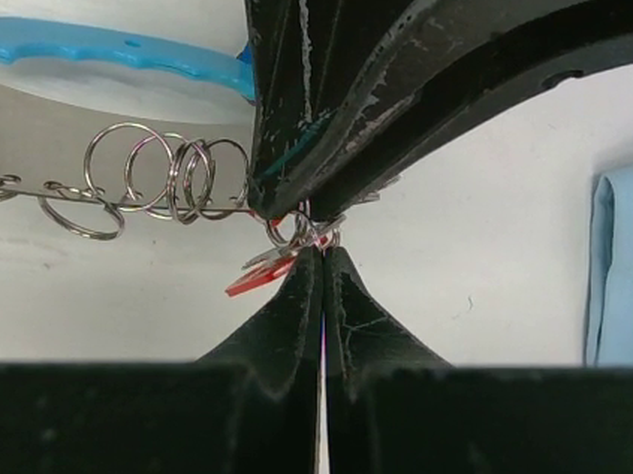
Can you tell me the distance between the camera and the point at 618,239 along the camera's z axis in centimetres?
37.6

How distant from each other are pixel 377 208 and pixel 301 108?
187 millimetres

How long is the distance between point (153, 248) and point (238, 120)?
71mm

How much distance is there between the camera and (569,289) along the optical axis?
0.403 m

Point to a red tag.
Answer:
(259, 271)

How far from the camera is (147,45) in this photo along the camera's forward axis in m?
0.234

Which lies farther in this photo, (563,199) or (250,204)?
(563,199)

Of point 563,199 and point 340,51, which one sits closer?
point 340,51

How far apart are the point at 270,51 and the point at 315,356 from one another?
0.086 m

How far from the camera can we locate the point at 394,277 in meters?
0.333

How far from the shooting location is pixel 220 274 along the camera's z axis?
0.286m

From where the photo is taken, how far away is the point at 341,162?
13.2 cm

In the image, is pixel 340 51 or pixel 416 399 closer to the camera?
pixel 416 399

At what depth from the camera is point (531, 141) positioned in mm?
353

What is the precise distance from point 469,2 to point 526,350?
357 mm

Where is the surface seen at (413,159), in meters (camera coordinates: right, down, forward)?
(0.024, -0.019, 0.141)

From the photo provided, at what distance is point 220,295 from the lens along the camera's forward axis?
289mm

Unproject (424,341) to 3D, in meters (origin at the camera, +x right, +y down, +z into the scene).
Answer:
(0.065, 0.063, 0.356)
